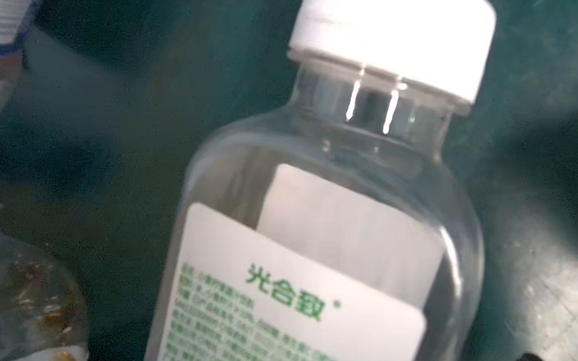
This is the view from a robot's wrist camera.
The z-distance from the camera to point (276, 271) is 7.8cm.
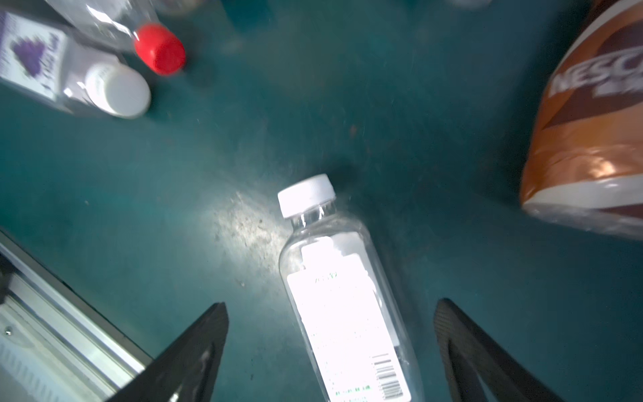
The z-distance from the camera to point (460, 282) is 16.9cm.
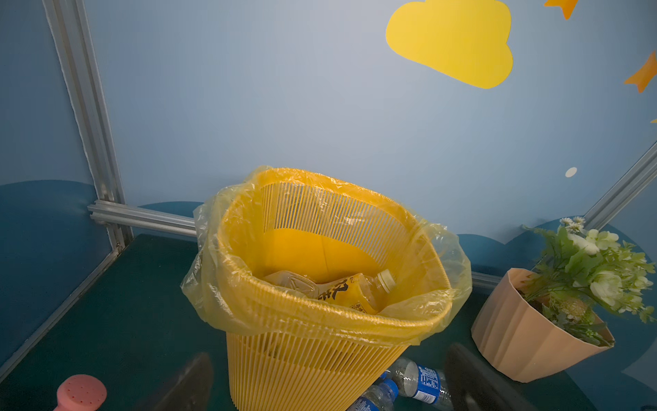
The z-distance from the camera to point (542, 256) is 54.4cm.
